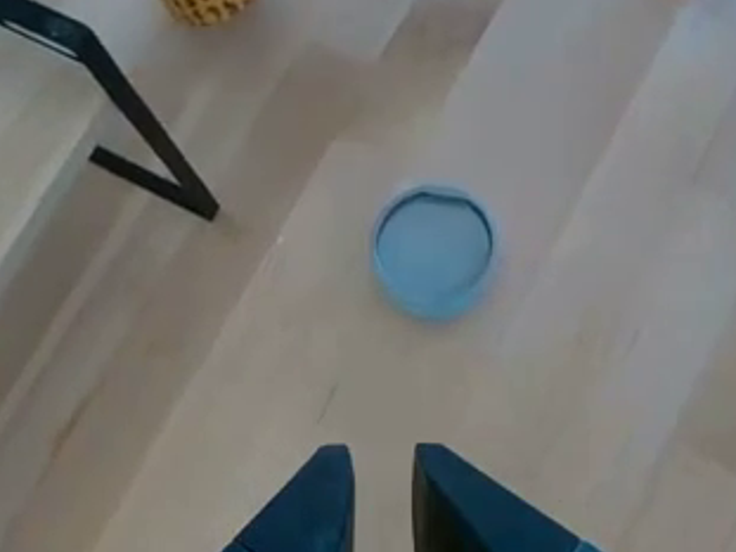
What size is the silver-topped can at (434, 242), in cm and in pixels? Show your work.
Real size ≈ 7.0 cm
Edges: (425, 321), (441, 189)
Apparent size = sqrt((441 - 425)^2 + (321 - 189)^2) = 133 px
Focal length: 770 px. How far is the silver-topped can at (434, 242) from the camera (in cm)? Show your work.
Distance = focal length * real size / apparent size = 770 * 7.0 / 133 = 40.5 cm
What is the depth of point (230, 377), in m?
0.43
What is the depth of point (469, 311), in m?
0.42
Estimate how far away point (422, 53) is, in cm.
45.4
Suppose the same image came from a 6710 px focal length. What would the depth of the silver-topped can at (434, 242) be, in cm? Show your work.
Distance = focal length * real size / apparent size = 6710 * 7.0 / 133 = 353.2 cm
